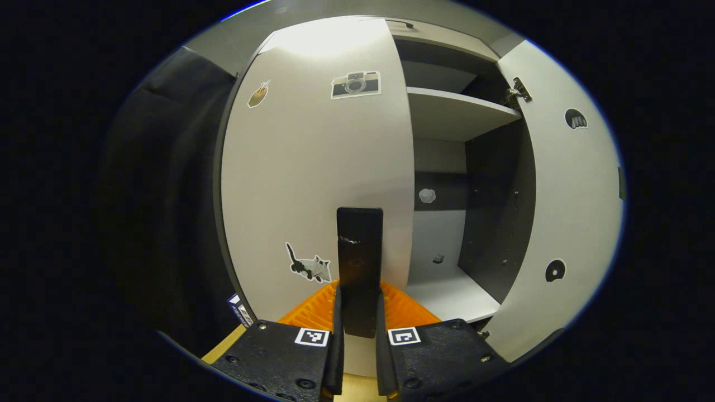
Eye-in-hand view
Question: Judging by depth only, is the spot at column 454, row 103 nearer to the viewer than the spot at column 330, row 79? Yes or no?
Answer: No.

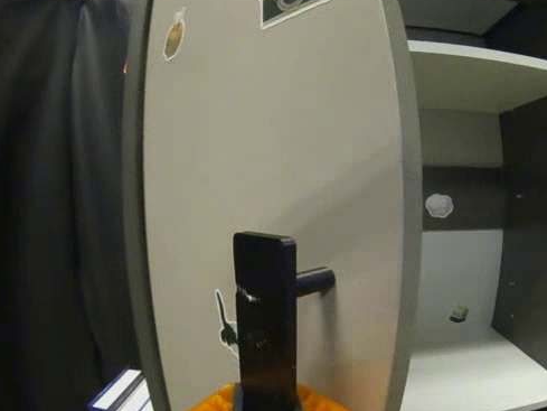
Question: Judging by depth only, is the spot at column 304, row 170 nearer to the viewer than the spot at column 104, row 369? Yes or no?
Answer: Yes.

